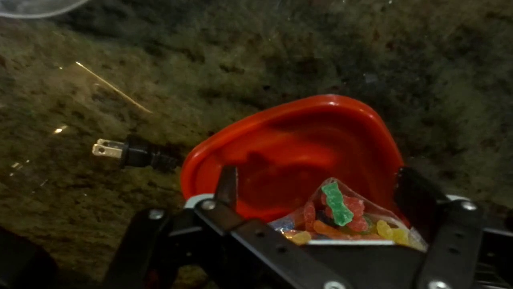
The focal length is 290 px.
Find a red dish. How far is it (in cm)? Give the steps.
Pixel: (318, 137)
Opposite edges: (183, 163), (399, 153)
Span in the image = √((399 − 183)² + (163 − 153)²) = 216 px
True span ≈ 14.4 cm
Distance = focal length × true span / span in the image = 290 × 14.4 / 216 = 19.3 cm
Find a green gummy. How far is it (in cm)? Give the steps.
Pixel: (342, 214)
Opposite edges: (326, 184), (347, 223)
Span in the image = √((347 − 326)² + (223 − 184)²) = 44 px
True span ≈ 2.8 cm
Distance = focal length × true span / span in the image = 290 × 2.8 / 44 = 18.5 cm
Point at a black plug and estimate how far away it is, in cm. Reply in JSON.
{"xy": [139, 153], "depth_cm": 19.6}
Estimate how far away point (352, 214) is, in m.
0.20
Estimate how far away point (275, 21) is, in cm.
16.5
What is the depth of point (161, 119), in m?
0.20
